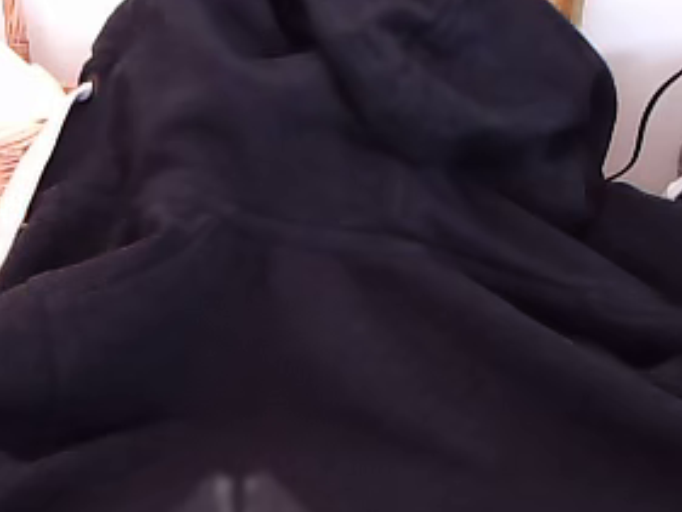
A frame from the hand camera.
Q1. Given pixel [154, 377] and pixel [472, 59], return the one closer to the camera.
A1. Pixel [154, 377]

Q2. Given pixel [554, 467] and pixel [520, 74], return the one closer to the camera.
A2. Pixel [554, 467]

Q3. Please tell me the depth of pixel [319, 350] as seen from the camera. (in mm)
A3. 480 mm

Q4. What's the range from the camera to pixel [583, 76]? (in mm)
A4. 552 mm

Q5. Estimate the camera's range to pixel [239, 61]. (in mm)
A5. 509 mm

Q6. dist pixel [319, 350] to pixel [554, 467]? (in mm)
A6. 107 mm

